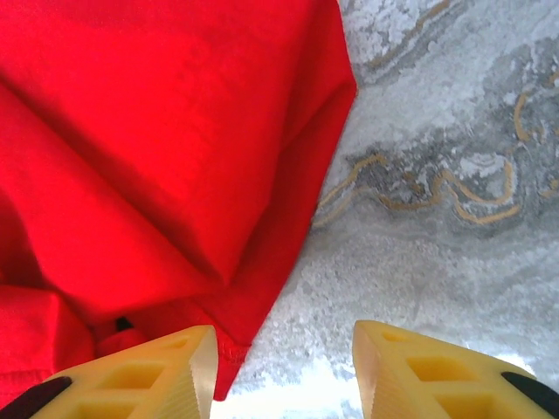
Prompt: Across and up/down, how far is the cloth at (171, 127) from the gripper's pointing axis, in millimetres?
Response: left by 38 / up by 48

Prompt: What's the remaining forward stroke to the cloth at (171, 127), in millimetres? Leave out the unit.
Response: 48

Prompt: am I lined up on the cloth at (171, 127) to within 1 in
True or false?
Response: False

